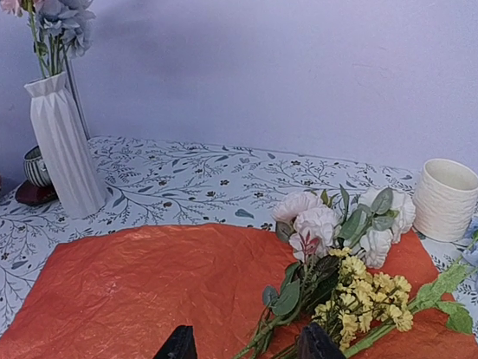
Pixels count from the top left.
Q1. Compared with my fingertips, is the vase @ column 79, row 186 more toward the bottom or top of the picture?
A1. Top

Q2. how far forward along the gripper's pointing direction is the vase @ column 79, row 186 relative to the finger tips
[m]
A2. ~0.326 m

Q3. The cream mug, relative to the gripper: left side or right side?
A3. Right

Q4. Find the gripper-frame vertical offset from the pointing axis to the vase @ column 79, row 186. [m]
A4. Down: 0.096 m

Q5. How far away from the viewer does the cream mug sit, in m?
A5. ~0.308 m

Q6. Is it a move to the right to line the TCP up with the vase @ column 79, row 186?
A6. No

